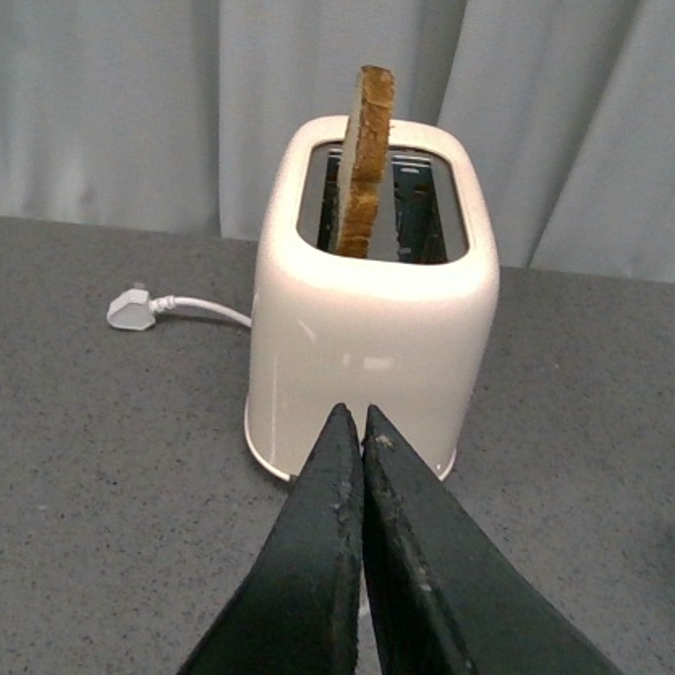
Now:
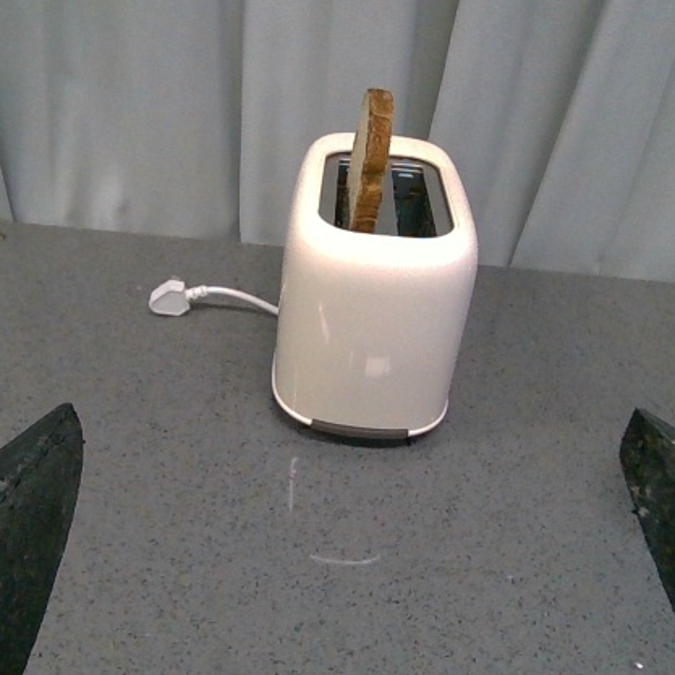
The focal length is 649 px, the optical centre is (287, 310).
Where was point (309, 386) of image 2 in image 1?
[287, 437]
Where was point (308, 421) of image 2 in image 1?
[286, 477]
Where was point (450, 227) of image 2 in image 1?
[464, 247]
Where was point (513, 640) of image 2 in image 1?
out of view
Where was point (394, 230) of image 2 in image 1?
[393, 248]
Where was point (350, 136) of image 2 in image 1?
[342, 122]
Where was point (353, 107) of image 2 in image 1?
[350, 83]
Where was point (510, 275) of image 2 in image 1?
[530, 279]
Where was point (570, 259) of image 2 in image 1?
[599, 261]
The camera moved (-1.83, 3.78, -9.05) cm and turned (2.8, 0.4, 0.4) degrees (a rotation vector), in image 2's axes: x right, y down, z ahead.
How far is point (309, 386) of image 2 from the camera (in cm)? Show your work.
Match in image 1: (287, 437)
Lens distortion: small
With the camera's turn undone = (287, 437) rotated by (-2.8, -0.4, -0.4) degrees = (283, 470)
Disparity in y = 470 - 386 = 84 px
Pixels from centre = 470 - 310 = 160 px
Depth = (focal length · move down - pixels from centre · move ahead) / disparity = (649 · 3.78 - 160 · (-9.05)) / 84 = (2453.22 - (-1448)) / 84 = 3901.22 / 84 = 46.4 cm
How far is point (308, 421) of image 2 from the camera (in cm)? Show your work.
Match in image 1: (286, 477)
Lens distortion: small
With the camera's turn undone = (286, 477) rotated by (-2.8, -0.4, -0.4) degrees = (283, 511)
Disparity in y = 511 - 421 = 90 px
Pixels from centre = 511 - 310 = 201 px
Depth = (focal length · move down - pixels from centre · move ahead) / disparity = (649 · 3.78 - 201 · (-9.05)) / 90 = (2453.22 - (-1819.05)) / 90 = 4272.27 / 90 = 47.5 cm
